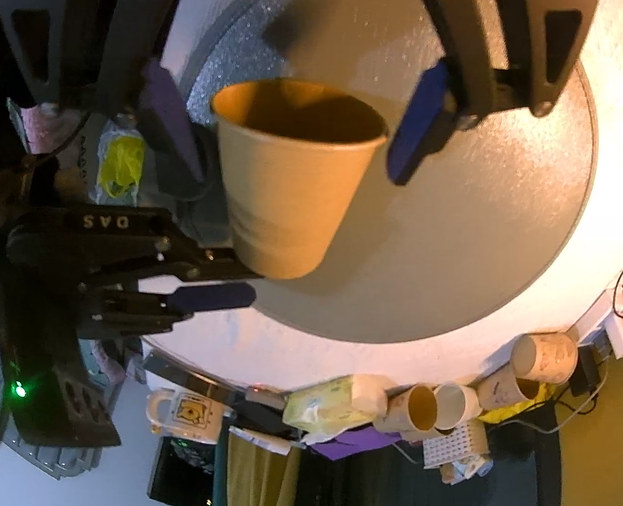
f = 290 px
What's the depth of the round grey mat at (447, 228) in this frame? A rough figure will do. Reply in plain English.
The camera is 7 inches from the round grey mat at (447, 228).
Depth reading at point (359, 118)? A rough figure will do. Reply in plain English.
Somewhere near 5 inches.
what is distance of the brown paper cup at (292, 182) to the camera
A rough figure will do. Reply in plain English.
Around 4 inches.
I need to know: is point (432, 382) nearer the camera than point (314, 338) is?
No.
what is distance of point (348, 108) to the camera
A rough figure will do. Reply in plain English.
5 inches, roughly.
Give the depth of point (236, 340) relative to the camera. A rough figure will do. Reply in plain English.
Depth: 12 inches.
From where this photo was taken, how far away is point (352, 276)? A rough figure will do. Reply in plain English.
Roughly 9 inches.
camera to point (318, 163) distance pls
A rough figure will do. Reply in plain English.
The camera is 4 inches from point (318, 163).
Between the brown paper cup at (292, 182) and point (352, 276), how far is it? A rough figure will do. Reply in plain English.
About 5 inches apart.
